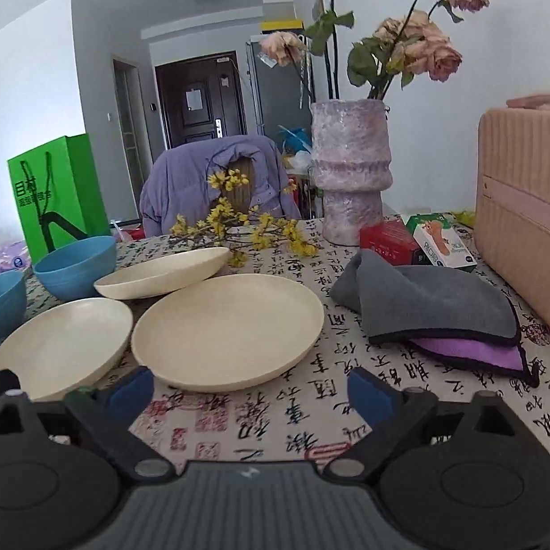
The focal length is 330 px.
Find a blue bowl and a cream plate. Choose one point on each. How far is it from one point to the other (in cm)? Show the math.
Blue bowl: pixel (68, 271), depth ≈ 42.6 cm
Cream plate: pixel (224, 333), depth ≈ 36.1 cm
Difference in the image plane ≈ 24.6 cm
Depth difference = 42.6 - 36.1 = 6.5 cm
Straight-line distance = √(difference in the image plane² + depth difference²) = √(24.6² + 6.5²) = 25.4 cm
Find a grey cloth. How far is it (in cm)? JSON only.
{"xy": [402, 303], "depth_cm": 28.7}
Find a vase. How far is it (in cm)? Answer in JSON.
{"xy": [350, 132], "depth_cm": 44.4}
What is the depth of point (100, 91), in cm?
258.2
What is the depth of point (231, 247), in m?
0.60
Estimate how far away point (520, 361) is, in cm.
23.0
